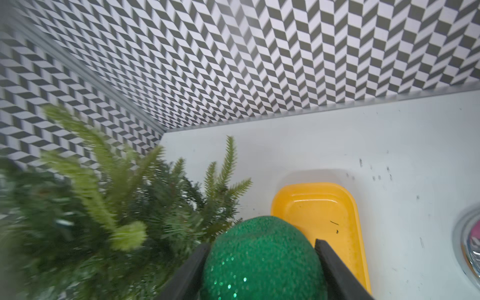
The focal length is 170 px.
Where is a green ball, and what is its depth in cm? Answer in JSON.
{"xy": [262, 263], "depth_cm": 6.5}
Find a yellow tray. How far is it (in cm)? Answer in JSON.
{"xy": [317, 206], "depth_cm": 38.1}
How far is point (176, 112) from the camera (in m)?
0.676
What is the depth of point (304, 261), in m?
0.068
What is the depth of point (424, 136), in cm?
37.1
